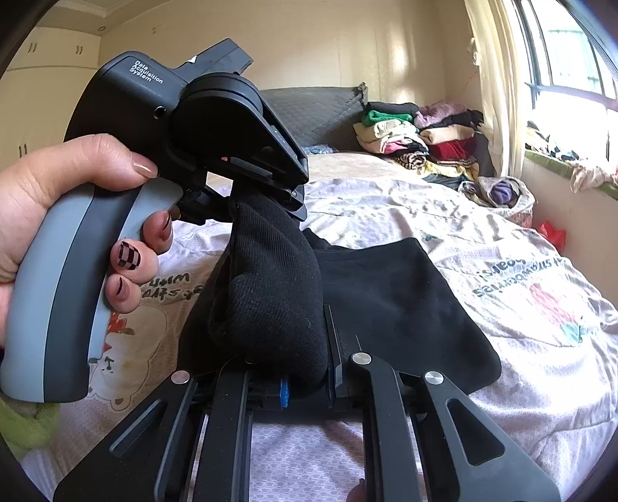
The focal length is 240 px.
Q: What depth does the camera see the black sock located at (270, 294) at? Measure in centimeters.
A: 8.1cm
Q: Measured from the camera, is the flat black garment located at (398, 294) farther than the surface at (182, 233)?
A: no
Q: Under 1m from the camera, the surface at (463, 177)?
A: no
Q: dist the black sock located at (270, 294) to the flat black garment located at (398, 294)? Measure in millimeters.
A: 175mm
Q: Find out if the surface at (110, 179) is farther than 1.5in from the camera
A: yes
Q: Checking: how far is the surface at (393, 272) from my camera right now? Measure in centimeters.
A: 25.1cm
